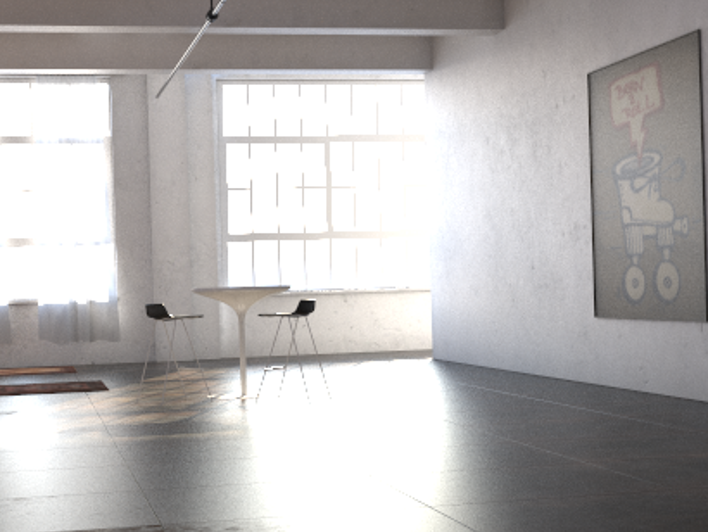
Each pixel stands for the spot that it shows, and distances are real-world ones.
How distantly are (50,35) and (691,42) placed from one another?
865 centimetres

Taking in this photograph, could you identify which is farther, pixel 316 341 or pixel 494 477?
pixel 316 341

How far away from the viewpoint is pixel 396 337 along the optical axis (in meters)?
21.2

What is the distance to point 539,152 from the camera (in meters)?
14.5

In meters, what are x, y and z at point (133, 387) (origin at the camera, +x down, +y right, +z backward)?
(1.18, -2.13, -14.91)

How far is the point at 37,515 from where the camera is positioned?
6.48 metres

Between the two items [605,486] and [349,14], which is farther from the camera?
[349,14]

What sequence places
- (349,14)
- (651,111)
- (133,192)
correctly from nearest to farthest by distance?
(651,111) < (349,14) < (133,192)

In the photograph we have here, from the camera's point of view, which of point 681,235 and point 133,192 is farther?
point 133,192

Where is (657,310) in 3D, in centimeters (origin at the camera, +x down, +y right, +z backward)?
(34, 237, -1186)

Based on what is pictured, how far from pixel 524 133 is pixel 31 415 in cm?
573

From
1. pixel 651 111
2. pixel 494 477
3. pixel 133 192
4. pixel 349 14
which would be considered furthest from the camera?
pixel 133 192

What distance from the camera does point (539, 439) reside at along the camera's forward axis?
28.9ft

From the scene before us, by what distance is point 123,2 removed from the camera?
14.7 m

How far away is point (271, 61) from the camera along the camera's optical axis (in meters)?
17.9

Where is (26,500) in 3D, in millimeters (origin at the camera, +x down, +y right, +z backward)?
(1065, -1484, -6984)

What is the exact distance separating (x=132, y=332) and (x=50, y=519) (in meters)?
14.0

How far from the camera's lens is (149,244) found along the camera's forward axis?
800 inches

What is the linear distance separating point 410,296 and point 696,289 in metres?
10.2

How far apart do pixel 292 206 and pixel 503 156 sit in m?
5.86

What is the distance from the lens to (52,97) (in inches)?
791

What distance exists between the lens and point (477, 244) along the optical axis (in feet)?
54.7

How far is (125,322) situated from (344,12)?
667cm
